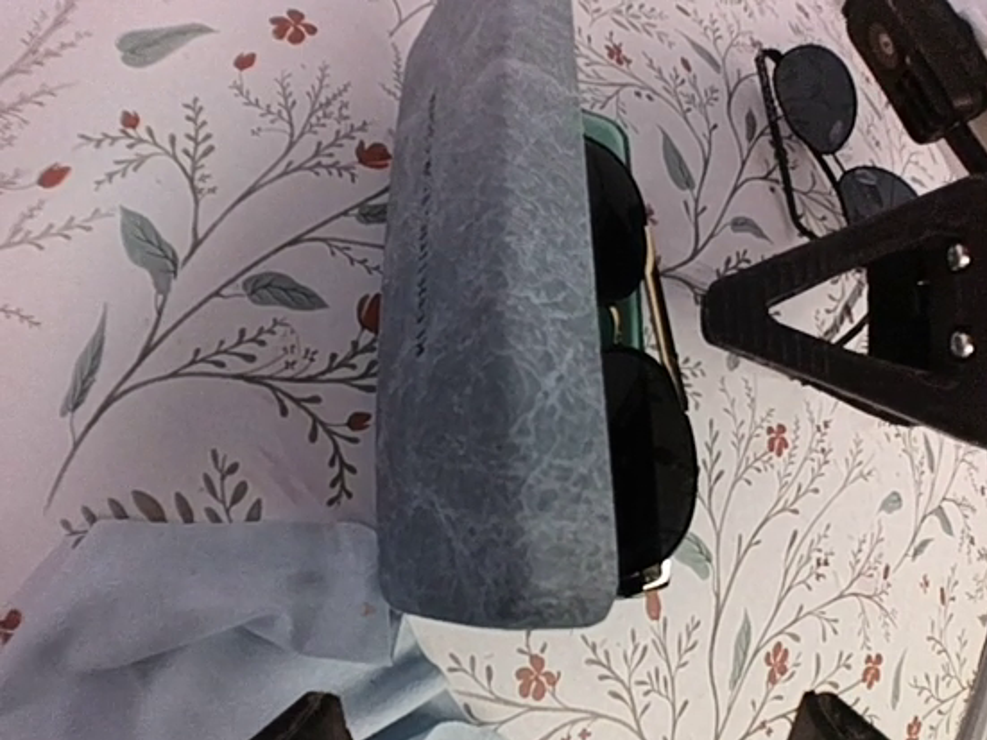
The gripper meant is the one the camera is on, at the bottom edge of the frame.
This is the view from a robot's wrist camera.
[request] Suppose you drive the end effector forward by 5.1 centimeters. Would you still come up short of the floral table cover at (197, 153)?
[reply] yes
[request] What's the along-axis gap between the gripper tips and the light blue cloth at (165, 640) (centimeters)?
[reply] Close to 1.8 centimeters.
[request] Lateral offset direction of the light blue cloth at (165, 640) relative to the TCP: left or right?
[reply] Left for the light blue cloth at (165, 640).
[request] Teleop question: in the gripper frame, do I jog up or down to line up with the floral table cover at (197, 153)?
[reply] Move the gripper up.
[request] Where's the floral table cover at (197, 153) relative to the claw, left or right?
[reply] Left, judging by the image.
